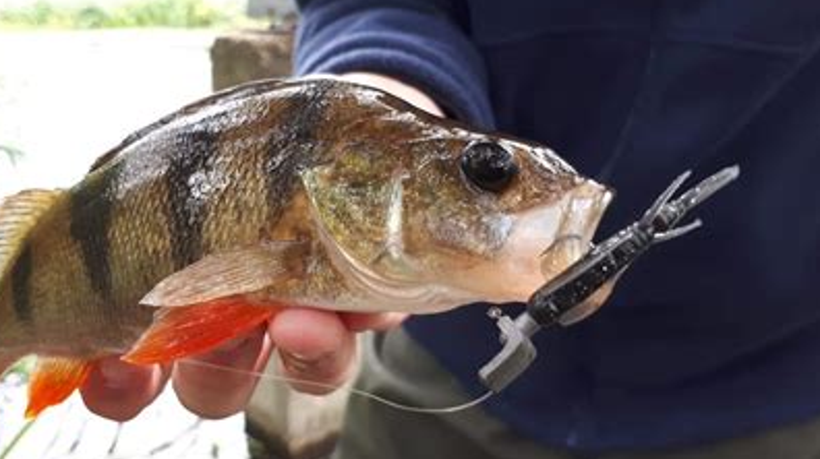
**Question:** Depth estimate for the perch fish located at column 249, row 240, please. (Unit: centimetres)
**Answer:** 50.5

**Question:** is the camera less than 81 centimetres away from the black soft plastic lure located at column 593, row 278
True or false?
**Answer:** True

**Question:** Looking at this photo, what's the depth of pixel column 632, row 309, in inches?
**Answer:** 28.8

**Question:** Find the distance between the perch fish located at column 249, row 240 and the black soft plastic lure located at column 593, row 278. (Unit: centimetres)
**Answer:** 10.2

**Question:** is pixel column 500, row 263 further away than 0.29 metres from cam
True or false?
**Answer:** True

